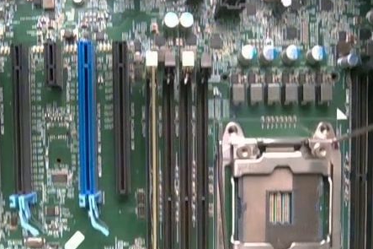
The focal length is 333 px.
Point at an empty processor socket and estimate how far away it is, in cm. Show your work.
Position in the image: (279, 203)
Edge pixels: (217, 205), (341, 205)
Apparent span = 341 - 217 = 124 px
Physical span ≈ 7.7 cm
Distance from the camera = focal length * physical span / apparent span = 333 * 7.7 / 124 = 20.7 cm
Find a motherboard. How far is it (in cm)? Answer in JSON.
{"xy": [64, 120], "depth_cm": 20.4}
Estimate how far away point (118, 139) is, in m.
0.200
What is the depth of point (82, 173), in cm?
19.8
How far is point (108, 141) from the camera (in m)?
0.204
